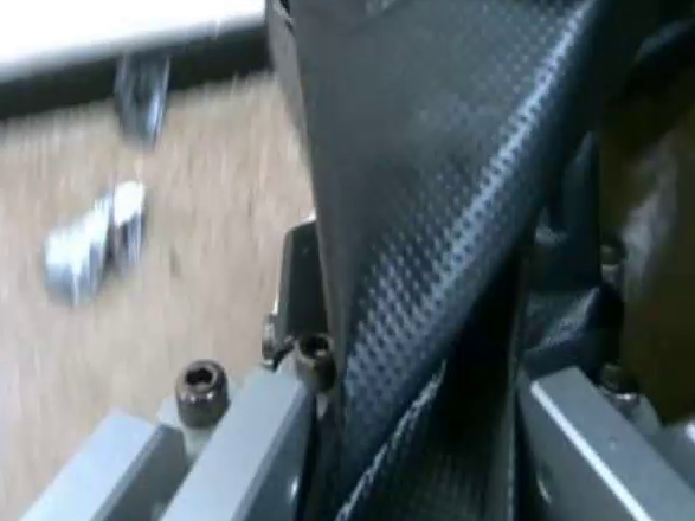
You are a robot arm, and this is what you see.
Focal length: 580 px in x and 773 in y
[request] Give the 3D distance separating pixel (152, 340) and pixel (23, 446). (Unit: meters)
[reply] ~0.107 m
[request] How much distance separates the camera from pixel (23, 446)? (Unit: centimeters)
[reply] ~41.6 cm
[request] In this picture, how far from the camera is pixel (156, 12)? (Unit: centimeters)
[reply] ~49.8 cm
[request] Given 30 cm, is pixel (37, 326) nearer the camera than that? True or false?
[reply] False
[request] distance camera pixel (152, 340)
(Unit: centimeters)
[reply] ~45.3 cm
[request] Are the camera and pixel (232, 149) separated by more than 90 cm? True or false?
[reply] False
